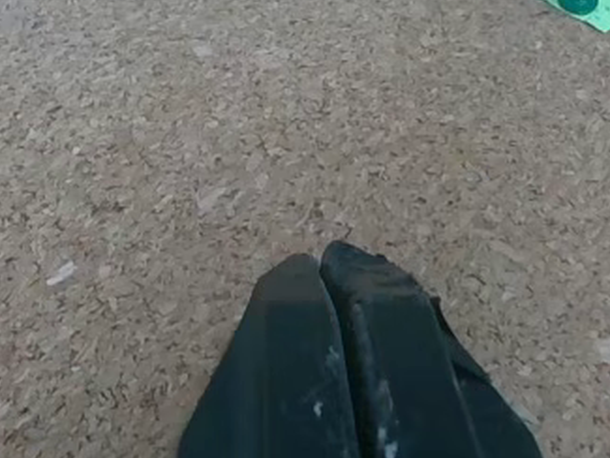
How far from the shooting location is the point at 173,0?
14.6 cm

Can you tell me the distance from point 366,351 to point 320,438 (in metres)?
0.01

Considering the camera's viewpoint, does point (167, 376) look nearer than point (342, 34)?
Yes

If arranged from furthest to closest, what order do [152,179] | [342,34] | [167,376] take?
[342,34] > [152,179] > [167,376]

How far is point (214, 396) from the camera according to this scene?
72mm

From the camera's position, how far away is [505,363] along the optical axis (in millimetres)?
102

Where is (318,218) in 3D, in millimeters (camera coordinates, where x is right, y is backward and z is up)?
(2, -115, 1)

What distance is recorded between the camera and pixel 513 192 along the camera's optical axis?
0.399ft

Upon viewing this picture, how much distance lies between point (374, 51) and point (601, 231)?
5.3 cm

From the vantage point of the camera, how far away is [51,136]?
122 millimetres

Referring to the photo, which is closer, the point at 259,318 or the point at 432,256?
the point at 259,318

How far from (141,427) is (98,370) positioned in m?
0.01

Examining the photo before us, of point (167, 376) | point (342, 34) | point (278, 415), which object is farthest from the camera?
point (342, 34)

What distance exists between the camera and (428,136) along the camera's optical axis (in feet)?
0.42

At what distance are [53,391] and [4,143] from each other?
0.153 feet

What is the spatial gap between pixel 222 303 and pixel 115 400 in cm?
2.0

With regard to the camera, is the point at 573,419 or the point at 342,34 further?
the point at 342,34

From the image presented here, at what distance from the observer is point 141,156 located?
121 mm

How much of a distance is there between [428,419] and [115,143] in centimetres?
7.7

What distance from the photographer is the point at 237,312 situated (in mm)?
104

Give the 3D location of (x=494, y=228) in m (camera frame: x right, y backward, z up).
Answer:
(0.029, -0.117, 0.000)

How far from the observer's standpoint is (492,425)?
0.230 feet

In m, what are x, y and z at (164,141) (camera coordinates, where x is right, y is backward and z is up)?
(-0.024, -0.123, 0.014)
